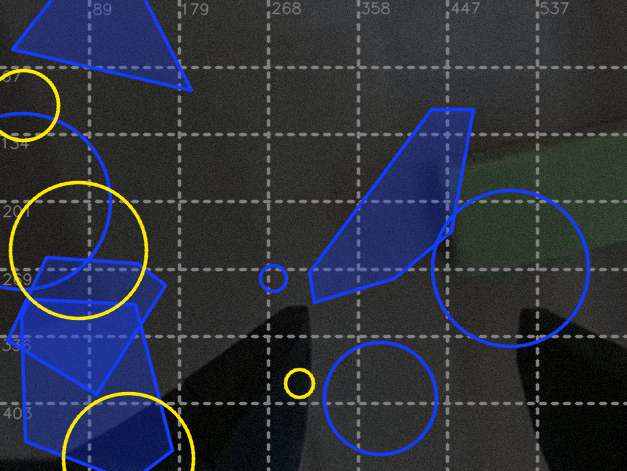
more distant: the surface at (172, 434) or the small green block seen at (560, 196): the small green block seen at (560, 196)
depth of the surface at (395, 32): 14.7 centimeters
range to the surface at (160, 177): 15.5 centimeters
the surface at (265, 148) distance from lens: 15.4 centimeters
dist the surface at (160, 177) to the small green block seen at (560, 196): 10.2 centimeters
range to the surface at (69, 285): 16.2 centimeters
